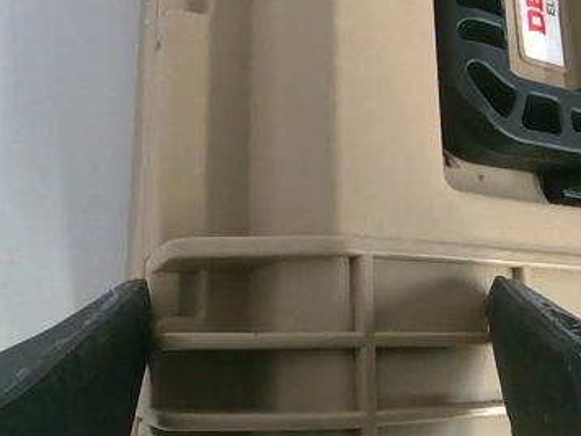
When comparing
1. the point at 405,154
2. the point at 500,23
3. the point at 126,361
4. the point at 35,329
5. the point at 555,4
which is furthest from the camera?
the point at 35,329

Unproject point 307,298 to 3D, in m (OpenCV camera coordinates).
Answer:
(0.004, 0.017, 0.138)

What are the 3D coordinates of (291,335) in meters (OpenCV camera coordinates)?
(0.000, 0.025, 0.134)

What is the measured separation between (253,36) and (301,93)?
2.5cm

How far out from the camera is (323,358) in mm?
134

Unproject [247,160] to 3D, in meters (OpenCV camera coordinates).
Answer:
(-0.011, -0.014, 0.160)

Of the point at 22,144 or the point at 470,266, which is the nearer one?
the point at 470,266

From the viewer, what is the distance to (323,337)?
0.132 metres

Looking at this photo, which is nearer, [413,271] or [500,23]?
[413,271]

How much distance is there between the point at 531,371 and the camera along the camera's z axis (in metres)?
0.114

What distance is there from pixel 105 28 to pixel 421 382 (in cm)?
27.6

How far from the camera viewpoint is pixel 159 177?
0.153 m

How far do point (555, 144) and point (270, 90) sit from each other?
3.47 inches

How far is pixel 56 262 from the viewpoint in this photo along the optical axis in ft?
1.012

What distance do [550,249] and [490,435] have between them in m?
0.052

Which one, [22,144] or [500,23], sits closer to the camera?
[500,23]

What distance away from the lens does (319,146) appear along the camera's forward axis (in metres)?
0.145

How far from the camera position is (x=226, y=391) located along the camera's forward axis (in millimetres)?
142

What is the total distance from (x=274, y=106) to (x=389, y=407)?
7.5cm

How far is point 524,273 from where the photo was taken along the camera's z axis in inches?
6.26

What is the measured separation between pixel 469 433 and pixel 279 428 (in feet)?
0.148

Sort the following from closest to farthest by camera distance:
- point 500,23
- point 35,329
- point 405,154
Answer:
1. point 405,154
2. point 500,23
3. point 35,329

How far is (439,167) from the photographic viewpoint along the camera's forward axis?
0.154m
